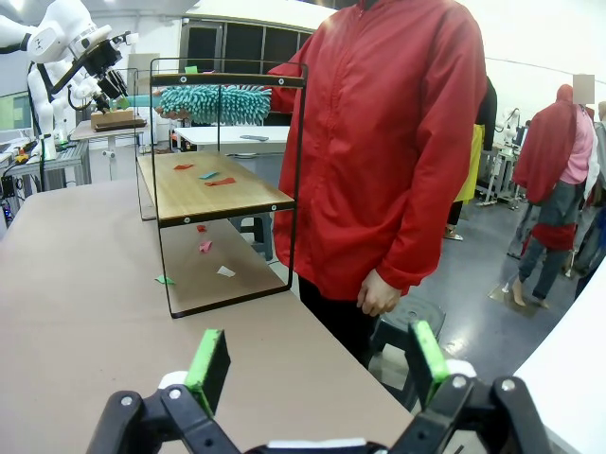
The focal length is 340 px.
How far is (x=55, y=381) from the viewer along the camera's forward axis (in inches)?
12.87

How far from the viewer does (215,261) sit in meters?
0.649

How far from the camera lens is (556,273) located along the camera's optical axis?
1.811 meters

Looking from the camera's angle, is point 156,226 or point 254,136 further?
point 254,136

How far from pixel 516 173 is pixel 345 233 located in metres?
1.927

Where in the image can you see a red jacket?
(398, 143)

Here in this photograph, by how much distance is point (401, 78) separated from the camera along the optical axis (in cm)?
50.0

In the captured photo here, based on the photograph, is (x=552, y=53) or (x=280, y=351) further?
(x=552, y=53)

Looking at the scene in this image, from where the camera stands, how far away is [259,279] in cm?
60.4

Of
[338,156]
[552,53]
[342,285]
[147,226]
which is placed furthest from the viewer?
[552,53]

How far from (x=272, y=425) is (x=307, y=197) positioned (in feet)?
1.475

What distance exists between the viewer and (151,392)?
0.352m

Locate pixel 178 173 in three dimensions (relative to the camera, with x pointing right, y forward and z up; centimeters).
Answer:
(-23.7, 60.9, 12.2)

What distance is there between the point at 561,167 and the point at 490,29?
4.414m

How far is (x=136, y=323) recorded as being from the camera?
1.500ft

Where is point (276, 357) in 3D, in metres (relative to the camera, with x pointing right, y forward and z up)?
(-0.036, 0.435, -0.161)

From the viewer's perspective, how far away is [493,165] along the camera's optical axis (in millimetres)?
3760

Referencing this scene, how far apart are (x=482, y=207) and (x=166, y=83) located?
171.95 inches
